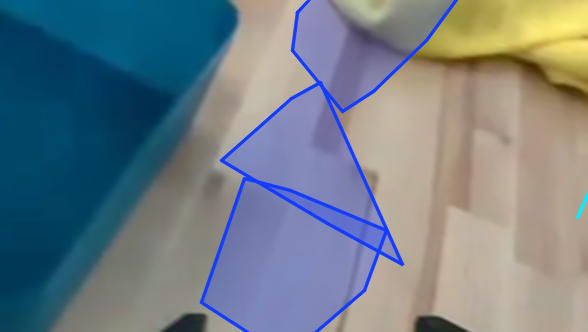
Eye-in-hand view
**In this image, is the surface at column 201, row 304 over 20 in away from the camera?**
No

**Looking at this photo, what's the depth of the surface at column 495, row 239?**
13.6 in

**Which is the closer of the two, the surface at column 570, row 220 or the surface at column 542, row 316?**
The surface at column 542, row 316

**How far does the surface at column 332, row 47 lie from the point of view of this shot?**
15.9 in

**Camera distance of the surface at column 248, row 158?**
12.8 in

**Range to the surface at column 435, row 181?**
14.1 in

